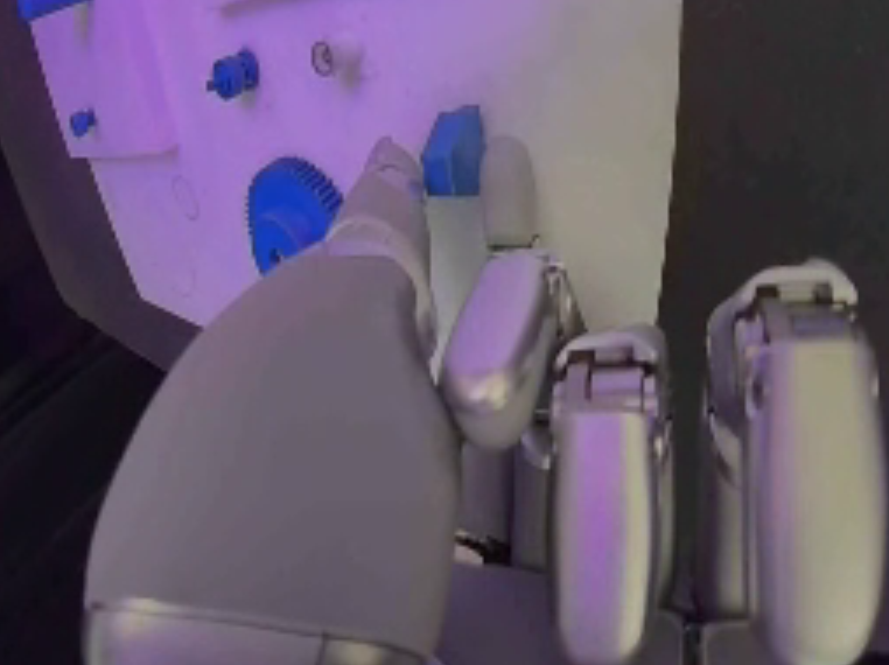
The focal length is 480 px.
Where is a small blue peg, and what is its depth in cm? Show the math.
Location: (453, 152)
Opposite edges: (453, 110), (453, 194)
Size in the image = 194 - 110 = 84 px
Real size ≈ 2.4 cm
Depth = focal length * real size / size in the image = 480 * 2.4 / 84 = 13.7 cm
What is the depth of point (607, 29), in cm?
11.9
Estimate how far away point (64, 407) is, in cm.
75.9
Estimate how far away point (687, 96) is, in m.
0.118
